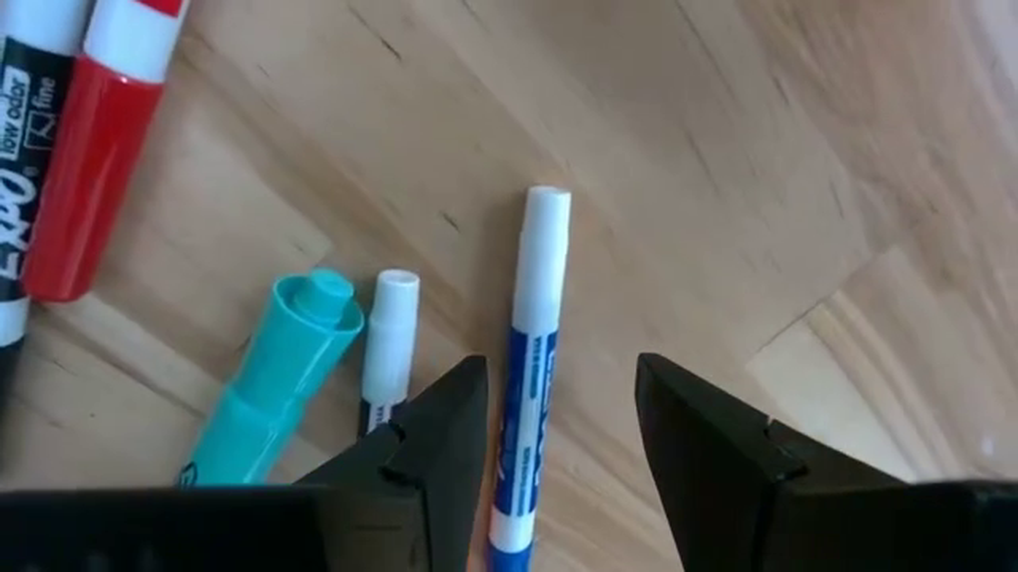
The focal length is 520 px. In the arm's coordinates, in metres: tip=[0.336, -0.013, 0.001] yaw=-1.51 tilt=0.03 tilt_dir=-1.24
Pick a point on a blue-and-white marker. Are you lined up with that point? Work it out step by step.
Blue-and-white marker: at (530, 382)
Where the gripper would land: (563, 355)
Error right in the picture ≈ -0.008 m
Error up in the picture ≈ -0.002 m
Picture right, in the arm's axes = (cos(yaw), sin(yaw)) = (cos(-1.51), sin(-1.51)) = (0.061, -0.998)
Picture up, in the arm's axes = (-sin(yaw), cos(yaw)) = (0.998, 0.061)
Move = error right × picture right + error up × picture up = -0.008 × (0.061, -0.998) + (-0.002) × (0.998, 0.061) = (-0.002, 0.008) m
New position = tip + move = (0.336, -0.013) + (-0.002, 0.008) = (0.334, -0.005) m
Distance to move = √((-0.002)² + 0.008²) = 0.008 m
Lined up (within 0.02 m)? 0.008 < 0.02, so yes
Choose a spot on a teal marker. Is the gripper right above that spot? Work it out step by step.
Teal marker: at (261, 390)
Where the gripper would land: (563, 355)
Error right in the picture ≈ -0.062 m
Error up in the picture ≈ 0.002 m
Picture right, in the arm's axes = (cos(yaw), sin(yaw)) = (cos(-1.51), sin(-1.51)) = (0.061, -0.998)
Picture up, in the arm's axes = (-sin(yaw), cos(yaw)) = (0.998, 0.061)
Move = error right × picture right + error up × picture up = -0.062 × (0.061, -0.998) + 0.002 × (0.998, 0.061) = (-0.002, 0.062) m
New position = tip + move = (0.336, -0.013) + (-0.002, 0.062) = (0.334, 0.049) m
Distance to move = √((-0.002)² + 0.062²) = 0.062 m
Lined up (within 0.02 m)? 0.062 ≥ 0.02, so no
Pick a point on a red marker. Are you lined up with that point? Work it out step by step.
Red marker: at (93, 143)
Where the gripper would land: (563, 355)
Error right in the picture ≈ -0.083 m
Error up in the picture ≈ 0.048 m
Picture right, in the arm's axes = (cos(yaw), sin(yaw)) = (cos(-1.51), sin(-1.51)) = (0.061, -0.998)
Picture up, in the arm's axes = (-sin(yaw), cos(yaw)) = (0.998, 0.061)
Move = error right × picture right + error up × picture up = -0.083 × (0.061, -0.998) + 0.048 × (0.998, 0.061) = (0.043, 0.086) m
New position = tip + move = (0.336, -0.013) + (0.043, 0.086) = (0.379, 0.073) m
Distance to move = √(0.043² + 0.086²) = 0.096 m
Lined up (within 0.02 m)? 0.096 ≥ 0.02, so no
